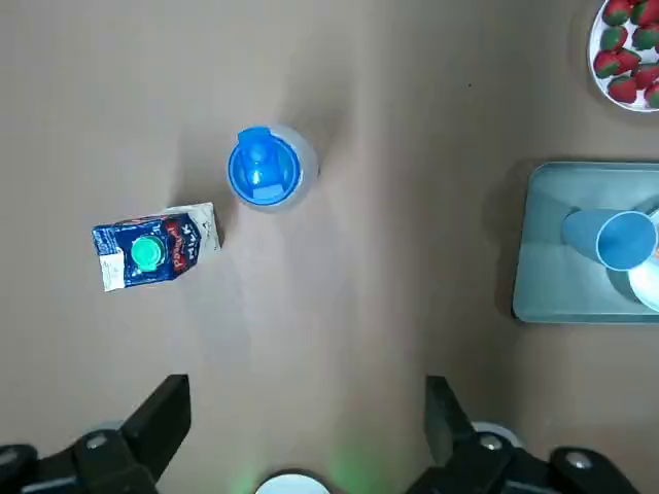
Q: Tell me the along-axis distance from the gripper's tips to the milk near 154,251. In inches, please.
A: 10.3 in in the pointing direction.
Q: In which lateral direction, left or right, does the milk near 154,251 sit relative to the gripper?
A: Pretty sure it's left.
